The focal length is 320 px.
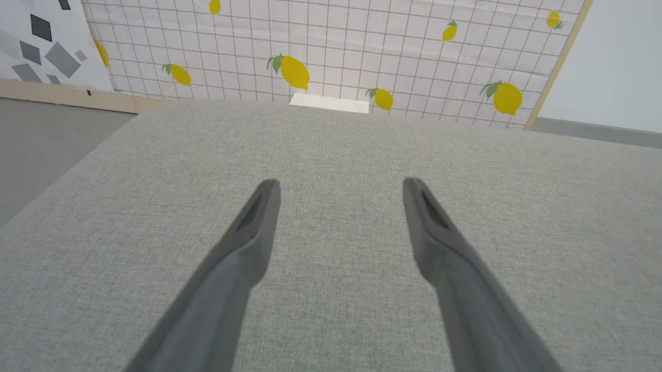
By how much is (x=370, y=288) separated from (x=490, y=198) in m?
0.146

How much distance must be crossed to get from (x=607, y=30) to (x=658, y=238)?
966mm

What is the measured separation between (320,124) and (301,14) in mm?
537

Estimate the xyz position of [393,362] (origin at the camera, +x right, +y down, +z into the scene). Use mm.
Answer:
(34, 95, 174)

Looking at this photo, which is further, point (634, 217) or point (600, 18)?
point (600, 18)

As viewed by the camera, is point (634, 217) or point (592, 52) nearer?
point (634, 217)

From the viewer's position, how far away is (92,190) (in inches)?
10.38

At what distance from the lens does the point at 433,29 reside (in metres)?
0.757

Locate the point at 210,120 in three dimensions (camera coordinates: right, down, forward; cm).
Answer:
(-14.2, -7.8, 36.5)

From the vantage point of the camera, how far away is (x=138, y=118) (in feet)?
1.183

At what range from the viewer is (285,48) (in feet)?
2.706

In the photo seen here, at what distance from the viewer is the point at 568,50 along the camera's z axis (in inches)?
29.79

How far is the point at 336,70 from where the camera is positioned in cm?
85.2

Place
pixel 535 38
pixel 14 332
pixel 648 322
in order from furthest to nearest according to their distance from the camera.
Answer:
pixel 535 38
pixel 648 322
pixel 14 332

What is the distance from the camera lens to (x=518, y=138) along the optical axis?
1.213ft

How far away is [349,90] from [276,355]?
0.803 meters

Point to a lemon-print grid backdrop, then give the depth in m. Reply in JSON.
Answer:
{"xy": [336, 23], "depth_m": 0.770}

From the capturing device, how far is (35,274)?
20.0 centimetres
